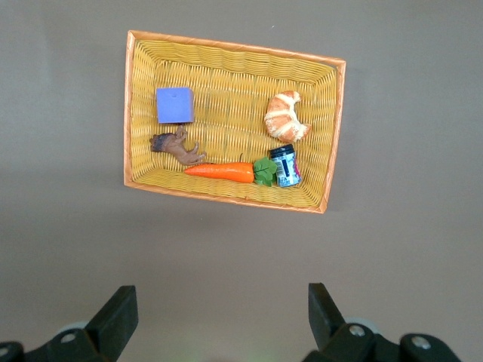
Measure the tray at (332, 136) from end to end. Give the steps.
Real span ≈ 39.1 cm
Edge pixels: (125, 108), (338, 137)
Span in pixels = √((338 − 125)² + (137 − 108)²) = 215 px
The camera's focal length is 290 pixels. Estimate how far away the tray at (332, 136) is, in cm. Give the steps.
Distance = focal length × real span ÷ span in pixels = 290 × 39.1 ÷ 215 = 52.7 cm
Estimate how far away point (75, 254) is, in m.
0.64
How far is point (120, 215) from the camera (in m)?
0.62
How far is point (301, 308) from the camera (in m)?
0.65
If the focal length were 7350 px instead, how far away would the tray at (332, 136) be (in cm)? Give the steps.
Distance = focal length × real span ÷ span in pixels = 7350 × 39.1 ÷ 215 = 1336.7 cm
